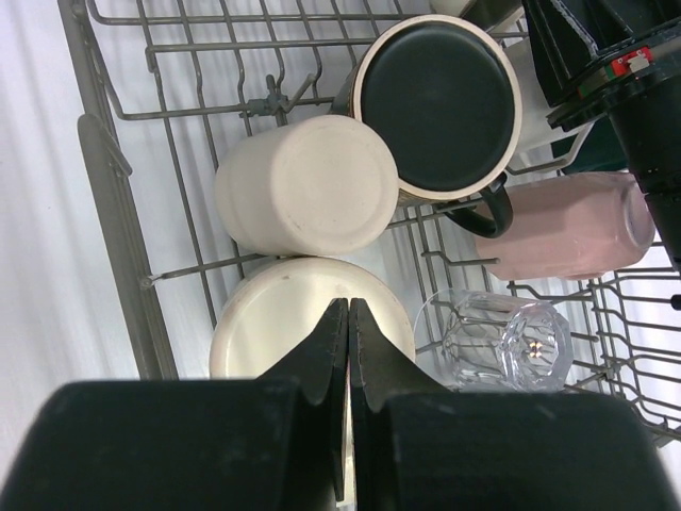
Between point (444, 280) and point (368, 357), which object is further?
point (444, 280)

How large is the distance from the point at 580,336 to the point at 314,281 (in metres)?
0.375

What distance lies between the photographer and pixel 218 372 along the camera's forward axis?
0.195 m

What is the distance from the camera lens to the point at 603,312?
46.0cm

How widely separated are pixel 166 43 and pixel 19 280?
0.193 metres

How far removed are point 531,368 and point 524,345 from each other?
0.017 metres

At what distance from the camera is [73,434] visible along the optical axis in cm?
3.2

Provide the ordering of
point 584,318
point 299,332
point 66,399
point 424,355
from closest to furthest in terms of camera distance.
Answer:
point 66,399, point 299,332, point 424,355, point 584,318

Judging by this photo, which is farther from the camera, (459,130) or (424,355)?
(424,355)

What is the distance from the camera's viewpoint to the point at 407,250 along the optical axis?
37.2 centimetres

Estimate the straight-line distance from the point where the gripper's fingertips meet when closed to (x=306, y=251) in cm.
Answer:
4.3

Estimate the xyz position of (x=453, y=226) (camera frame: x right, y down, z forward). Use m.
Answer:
(0.100, -0.028, 0.387)

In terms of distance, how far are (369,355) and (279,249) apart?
4.73 inches

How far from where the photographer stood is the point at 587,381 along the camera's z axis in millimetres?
436

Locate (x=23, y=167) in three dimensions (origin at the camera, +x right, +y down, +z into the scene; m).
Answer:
(-0.215, -0.059, 0.274)

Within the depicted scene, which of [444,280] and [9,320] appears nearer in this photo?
[9,320]

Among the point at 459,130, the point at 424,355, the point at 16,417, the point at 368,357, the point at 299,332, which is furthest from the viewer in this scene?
the point at 424,355

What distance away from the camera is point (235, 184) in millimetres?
209

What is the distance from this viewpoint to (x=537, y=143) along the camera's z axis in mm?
302

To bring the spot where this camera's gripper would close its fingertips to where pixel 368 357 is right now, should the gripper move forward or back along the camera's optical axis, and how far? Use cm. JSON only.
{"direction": "back", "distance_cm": 5.8}

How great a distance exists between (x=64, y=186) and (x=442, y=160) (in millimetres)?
252

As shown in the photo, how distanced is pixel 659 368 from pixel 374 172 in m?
0.478

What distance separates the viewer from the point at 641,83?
0.666 ft

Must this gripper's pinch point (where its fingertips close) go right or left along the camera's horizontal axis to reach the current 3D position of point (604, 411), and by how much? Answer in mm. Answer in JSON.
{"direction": "right", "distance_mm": 19}

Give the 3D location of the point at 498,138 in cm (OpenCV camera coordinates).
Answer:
(8.9, -6.8, 24.0)

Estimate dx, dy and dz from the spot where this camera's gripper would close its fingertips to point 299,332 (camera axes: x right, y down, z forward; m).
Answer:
(-0.023, 0.018, 0.051)

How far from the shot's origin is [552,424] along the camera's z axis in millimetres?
32
